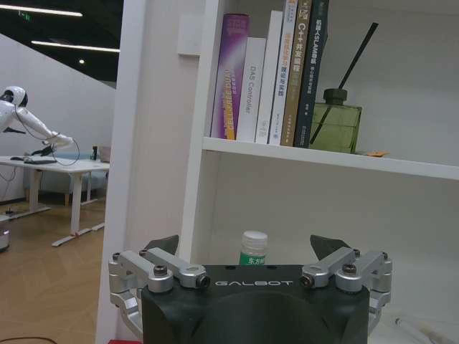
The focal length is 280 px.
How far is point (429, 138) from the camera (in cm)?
61.0
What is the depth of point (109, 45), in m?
5.743
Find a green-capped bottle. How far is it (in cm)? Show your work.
Location: (253, 247)
Edges: (241, 247), (265, 249)
Size in the image = sqrt((265 - 241)^2 + (249 - 247)^2) = 24 px
Actual size ≈ 3.7 cm
Distance from the camera = focal length * actual size / size in the image = 280 * 3.7 / 24 = 43.2 cm
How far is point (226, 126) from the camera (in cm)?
46.4
